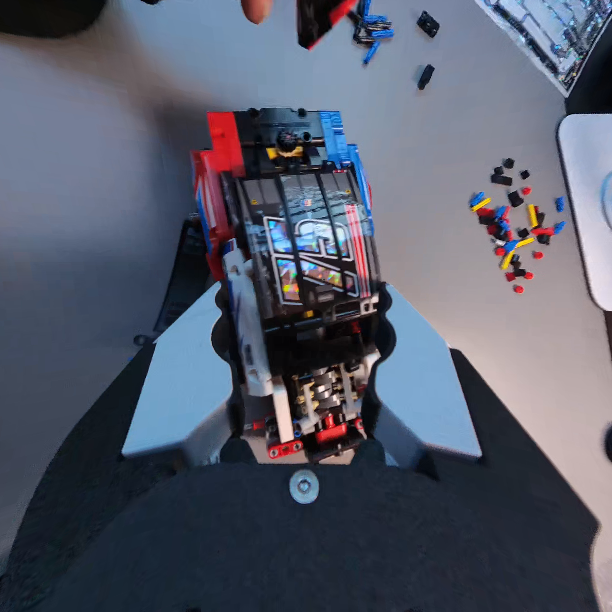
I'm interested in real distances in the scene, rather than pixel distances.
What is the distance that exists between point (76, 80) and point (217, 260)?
0.17 metres

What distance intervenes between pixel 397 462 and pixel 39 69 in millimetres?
314

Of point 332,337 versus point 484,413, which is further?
point 332,337

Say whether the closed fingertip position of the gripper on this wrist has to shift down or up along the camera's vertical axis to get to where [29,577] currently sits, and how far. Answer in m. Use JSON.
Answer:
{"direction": "down", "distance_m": 0.059}

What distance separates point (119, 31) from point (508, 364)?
0.43 m

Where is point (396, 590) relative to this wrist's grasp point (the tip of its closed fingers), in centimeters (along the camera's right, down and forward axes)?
(1.3, 5.7, -11.5)

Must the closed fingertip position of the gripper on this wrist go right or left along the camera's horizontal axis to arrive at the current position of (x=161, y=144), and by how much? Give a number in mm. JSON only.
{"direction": "left", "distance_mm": 109}

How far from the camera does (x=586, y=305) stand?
28.4cm

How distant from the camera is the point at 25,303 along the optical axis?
0.551 feet

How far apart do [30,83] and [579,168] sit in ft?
1.67

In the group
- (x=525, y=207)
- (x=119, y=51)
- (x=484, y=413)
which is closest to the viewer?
(x=484, y=413)

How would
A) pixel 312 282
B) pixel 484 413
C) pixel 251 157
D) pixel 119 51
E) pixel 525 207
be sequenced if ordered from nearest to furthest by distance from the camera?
1. pixel 484 413
2. pixel 312 282
3. pixel 251 157
4. pixel 119 51
5. pixel 525 207

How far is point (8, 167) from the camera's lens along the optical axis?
0.560ft

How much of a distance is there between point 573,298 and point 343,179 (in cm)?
30.4

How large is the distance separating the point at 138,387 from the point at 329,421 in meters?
0.14

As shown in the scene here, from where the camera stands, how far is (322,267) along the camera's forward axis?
0.14m

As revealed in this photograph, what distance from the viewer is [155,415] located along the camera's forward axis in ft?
0.22

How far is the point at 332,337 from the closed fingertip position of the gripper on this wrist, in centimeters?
3.9

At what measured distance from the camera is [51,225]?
17.4 cm

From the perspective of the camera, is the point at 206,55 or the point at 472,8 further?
the point at 472,8

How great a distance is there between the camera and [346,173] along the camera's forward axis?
0.516 feet

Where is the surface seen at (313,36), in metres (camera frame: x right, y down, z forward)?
(0.003, -0.094, 0.090)

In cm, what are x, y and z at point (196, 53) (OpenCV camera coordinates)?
(-8.7, -20.1, 20.4)

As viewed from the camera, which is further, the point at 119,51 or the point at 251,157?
the point at 119,51

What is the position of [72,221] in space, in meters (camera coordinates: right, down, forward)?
(-0.161, -0.058, 0.177)

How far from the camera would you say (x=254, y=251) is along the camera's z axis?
0.14 meters

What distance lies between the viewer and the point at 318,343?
15.8cm
